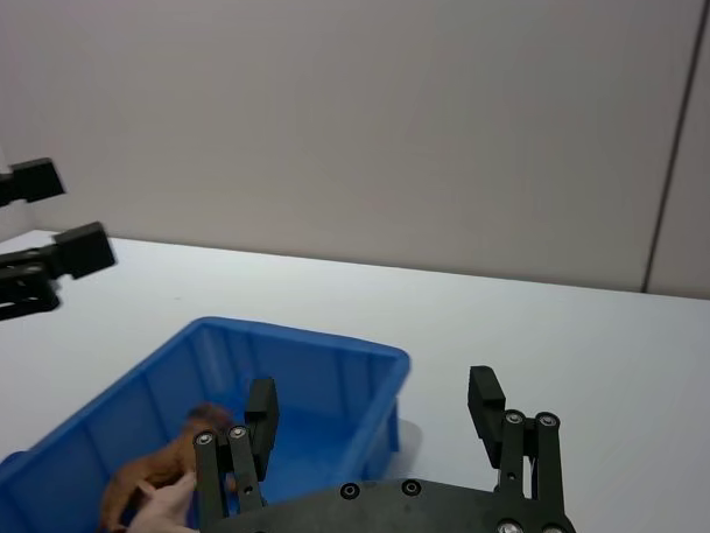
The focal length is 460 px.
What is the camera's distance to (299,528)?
97 mm

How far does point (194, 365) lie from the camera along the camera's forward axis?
356mm

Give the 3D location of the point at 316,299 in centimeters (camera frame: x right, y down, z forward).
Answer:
(-4.3, 3.7, 52.0)

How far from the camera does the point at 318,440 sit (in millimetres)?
331

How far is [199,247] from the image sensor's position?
2.216 feet

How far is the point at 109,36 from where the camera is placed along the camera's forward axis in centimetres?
58.4

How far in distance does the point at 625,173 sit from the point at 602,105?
2.77 inches

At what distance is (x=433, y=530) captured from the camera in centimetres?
9.4

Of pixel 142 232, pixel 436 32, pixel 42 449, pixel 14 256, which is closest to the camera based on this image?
pixel 14 256

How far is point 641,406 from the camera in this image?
338 millimetres

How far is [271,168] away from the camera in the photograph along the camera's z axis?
589mm

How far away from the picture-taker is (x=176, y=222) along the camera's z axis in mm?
688

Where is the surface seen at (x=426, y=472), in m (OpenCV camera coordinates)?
(0.047, 0.136, 0.299)

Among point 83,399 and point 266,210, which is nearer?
point 83,399

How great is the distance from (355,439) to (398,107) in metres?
0.373

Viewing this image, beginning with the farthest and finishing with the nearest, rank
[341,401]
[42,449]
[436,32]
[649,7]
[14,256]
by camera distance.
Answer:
[436,32], [649,7], [341,401], [42,449], [14,256]

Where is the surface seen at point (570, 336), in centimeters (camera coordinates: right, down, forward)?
(19.9, 6.5, 42.0)

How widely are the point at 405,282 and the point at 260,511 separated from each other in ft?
1.456

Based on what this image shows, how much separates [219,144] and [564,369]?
0.482 meters

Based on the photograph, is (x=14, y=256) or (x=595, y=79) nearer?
(x=14, y=256)

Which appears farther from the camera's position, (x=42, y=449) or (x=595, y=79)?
(x=595, y=79)

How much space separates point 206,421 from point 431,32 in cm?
41.1

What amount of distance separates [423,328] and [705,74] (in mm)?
333
